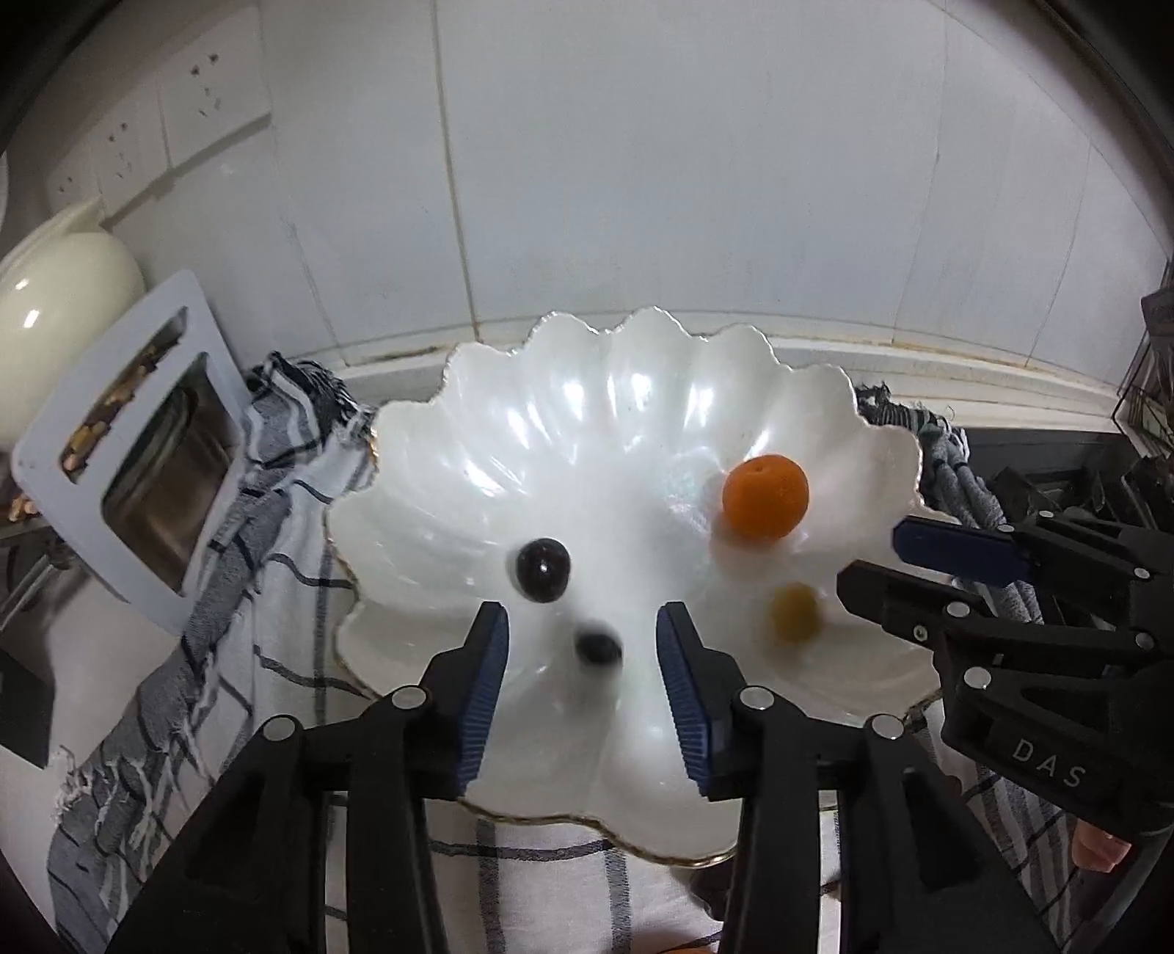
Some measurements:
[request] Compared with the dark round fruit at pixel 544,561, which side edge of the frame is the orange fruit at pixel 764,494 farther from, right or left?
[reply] left
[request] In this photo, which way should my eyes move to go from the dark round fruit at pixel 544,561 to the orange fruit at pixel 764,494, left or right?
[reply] right
